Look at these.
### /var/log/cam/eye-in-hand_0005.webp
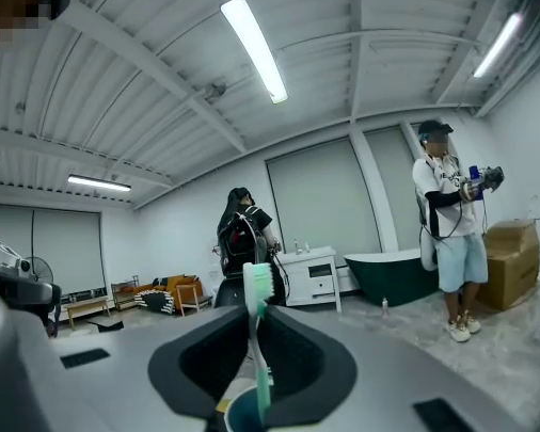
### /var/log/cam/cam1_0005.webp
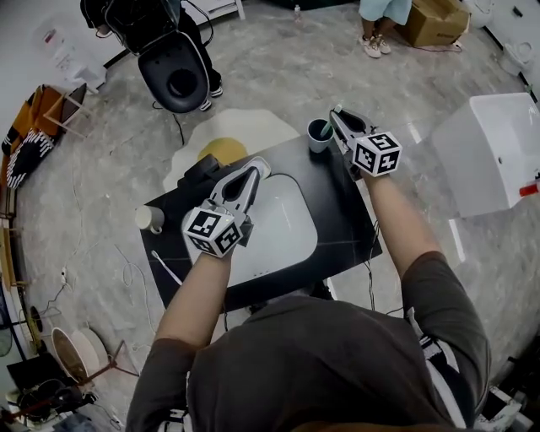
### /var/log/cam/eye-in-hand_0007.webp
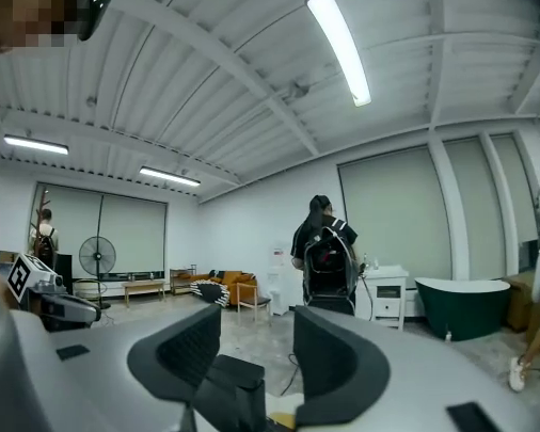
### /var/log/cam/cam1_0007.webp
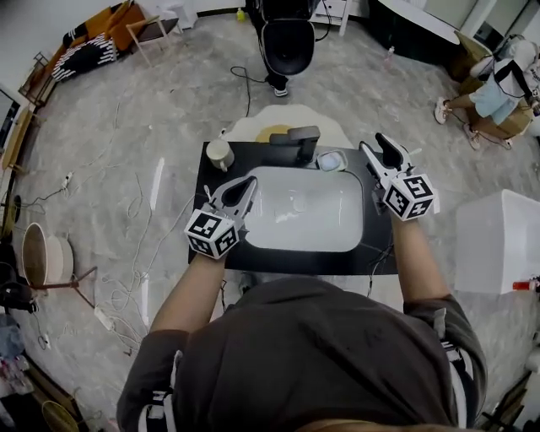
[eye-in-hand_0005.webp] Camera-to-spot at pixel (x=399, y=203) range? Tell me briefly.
2.24 m or so.

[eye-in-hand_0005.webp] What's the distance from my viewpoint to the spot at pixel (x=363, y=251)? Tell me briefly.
2.35 m from the camera.

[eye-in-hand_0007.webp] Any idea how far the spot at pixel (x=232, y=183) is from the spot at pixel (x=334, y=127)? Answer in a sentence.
It comes to 2.32 m.

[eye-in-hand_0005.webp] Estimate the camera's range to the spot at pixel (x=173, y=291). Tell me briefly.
2.42 m.

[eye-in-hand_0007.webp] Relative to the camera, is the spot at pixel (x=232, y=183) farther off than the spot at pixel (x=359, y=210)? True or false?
True

